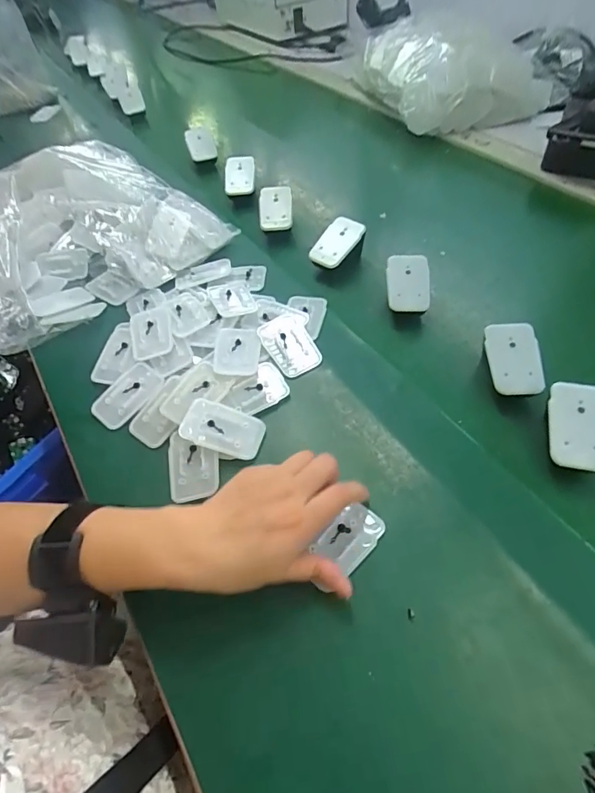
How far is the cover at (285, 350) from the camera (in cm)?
47.3
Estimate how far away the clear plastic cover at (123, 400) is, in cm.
44.9
